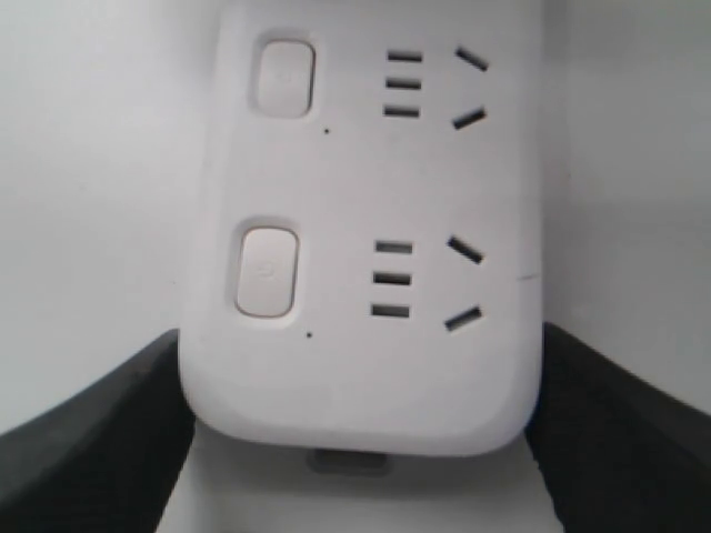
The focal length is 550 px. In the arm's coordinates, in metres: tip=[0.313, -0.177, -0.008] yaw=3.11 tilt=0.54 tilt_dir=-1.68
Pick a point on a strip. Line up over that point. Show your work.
Strip: at (367, 379)
Going straight down, the gripper lands at: (360, 387)
Offset right in the picture ≈ 0.000 m
Offset up in the picture ≈ 0.004 m
Picture right, in the arm's axes = (cos(yaw), sin(yaw)) = (cos(3.11), sin(3.11)) = (-1.000, 0.032)
Picture up, in the arm's axes = (-sin(yaw), cos(yaw)) = (-0.032, -1.000)
Move = offset right × picture right + offset up × picture up = 0.000 × (-1.000, 0.032) + 0.004 × (-0.032, -1.000) = (0.000, -0.004) m
Goal = tip + move = (0.313, -0.177) + (0.000, -0.004) = (0.313, -0.181) m
Distance to move = √(0.000² + (-0.004)²) = 0.004 m
Already lined up (within 0.02 m)? 0.004 < 0.02, so yes
